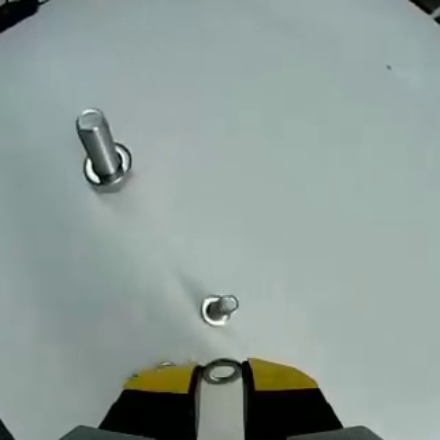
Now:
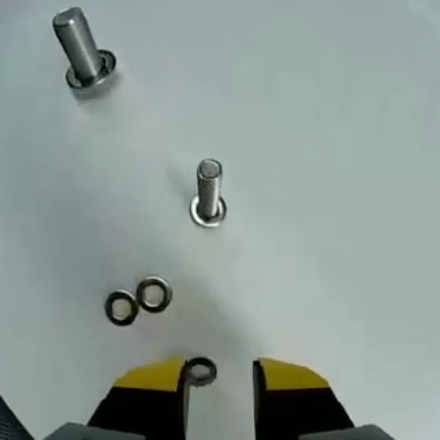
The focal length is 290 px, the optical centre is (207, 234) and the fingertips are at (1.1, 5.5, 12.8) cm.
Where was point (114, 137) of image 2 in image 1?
[130, 236]
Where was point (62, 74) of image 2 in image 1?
[78, 163]
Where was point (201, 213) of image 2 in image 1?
[210, 315]
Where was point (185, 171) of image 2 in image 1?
[195, 275]
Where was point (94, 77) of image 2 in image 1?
[112, 174]
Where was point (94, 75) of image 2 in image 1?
[112, 173]
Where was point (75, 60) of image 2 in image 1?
[95, 160]
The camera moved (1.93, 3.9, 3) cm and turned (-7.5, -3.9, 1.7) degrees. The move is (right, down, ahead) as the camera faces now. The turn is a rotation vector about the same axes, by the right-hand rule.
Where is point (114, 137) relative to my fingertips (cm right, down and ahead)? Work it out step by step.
In image 1: (130, 236)
Lens distortion: too large to triangulate
Depth by eye ~ 17.2 cm
Right of the camera ~ -6.0 cm
Down from the camera ~ -6.3 cm
From the fingertips = (right, down, depth) - fingertips = (-6.0, -6.3, 17.2) - (1.1, 5.5, 12.8) = (-7.1, -11.8, 4.4) cm
Is that point where the fingertips would close? no
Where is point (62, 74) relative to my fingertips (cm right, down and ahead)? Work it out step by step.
In image 1: (78, 163)
Lens distortion: too large to triangulate
Depth by eye ~ 18.3 cm
Right of the camera ~ -11.6 cm
Down from the camera ~ -12.8 cm
From the fingertips = (right, down, depth) - fingertips = (-11.6, -12.8, 18.3) - (1.1, 5.5, 12.8) = (-12.7, -18.3, 5.5) cm
Is that point where the fingertips would close? no
